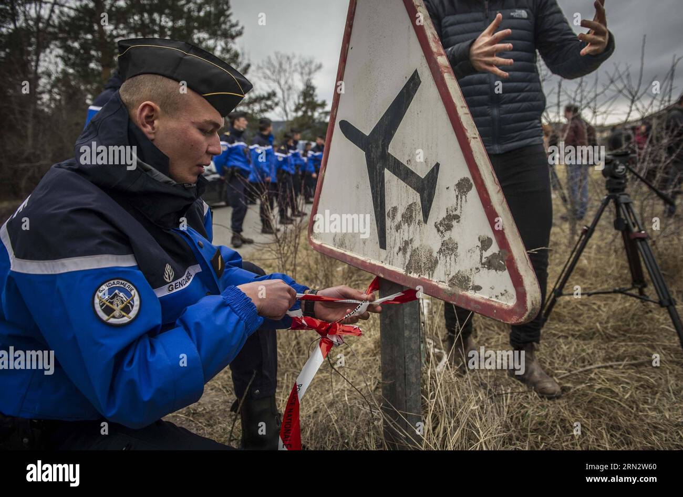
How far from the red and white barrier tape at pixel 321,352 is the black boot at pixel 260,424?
approx 0.40 m
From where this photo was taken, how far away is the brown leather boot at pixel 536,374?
About 1.88 m.
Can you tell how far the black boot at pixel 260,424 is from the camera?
That's 1.58 m.
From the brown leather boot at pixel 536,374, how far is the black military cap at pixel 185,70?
1.39 m
